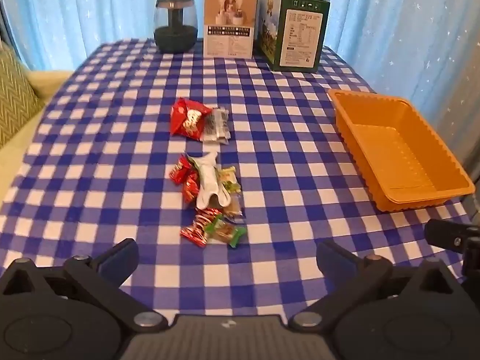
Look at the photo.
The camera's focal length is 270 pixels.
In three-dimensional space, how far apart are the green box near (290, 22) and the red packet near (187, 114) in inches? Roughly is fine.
14

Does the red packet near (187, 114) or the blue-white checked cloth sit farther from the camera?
red packet

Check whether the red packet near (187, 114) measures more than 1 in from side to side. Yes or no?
yes

